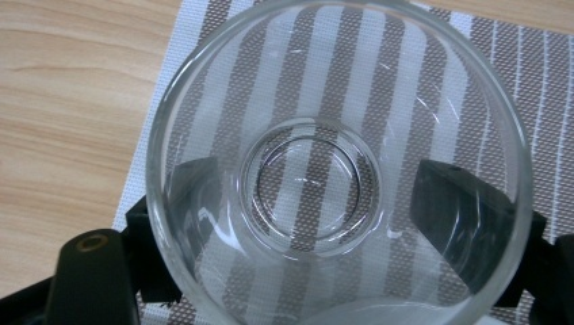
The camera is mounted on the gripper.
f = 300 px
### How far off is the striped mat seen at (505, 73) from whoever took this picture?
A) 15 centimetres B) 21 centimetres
A

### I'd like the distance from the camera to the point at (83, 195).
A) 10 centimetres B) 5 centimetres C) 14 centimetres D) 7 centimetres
C

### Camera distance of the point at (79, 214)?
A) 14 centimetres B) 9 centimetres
A

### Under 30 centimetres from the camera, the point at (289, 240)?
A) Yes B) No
A

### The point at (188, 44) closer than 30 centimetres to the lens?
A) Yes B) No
A

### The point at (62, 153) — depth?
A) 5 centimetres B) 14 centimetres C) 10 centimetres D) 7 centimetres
B

